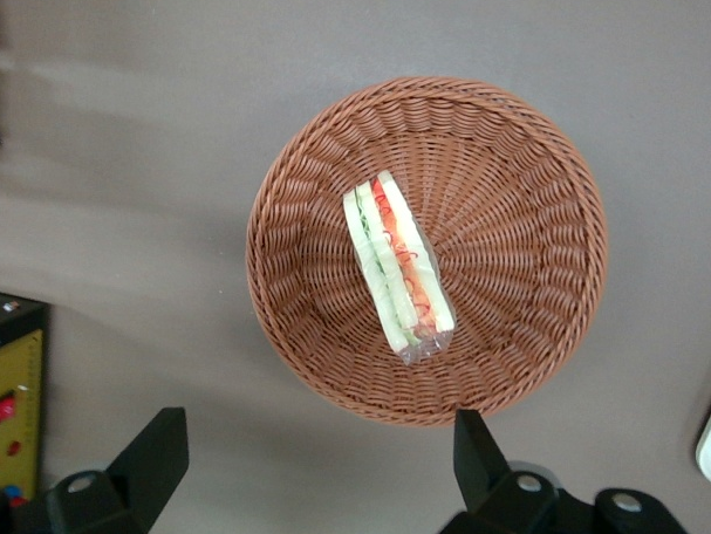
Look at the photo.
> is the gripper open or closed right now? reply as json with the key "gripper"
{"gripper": "open"}
> What's the range from the camera to the basket at (531,206)? (Unit: cm) Tell me briefly.
The basket at (531,206) sits about 39.8 cm away.
> Which has more distance from the camera: the sandwich at (398,260) or the surface at (681,340)? Tell me briefly.
The surface at (681,340) is farther.
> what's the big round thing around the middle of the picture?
it's a woven brown basket.
> Is the gap between the camera and the surface at (493,113) smaller than 10 cm? Yes or no?
no
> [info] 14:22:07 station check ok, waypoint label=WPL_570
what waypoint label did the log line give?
WPL_570
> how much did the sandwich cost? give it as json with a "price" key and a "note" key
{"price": null, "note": "can't tell the price from a photo"}
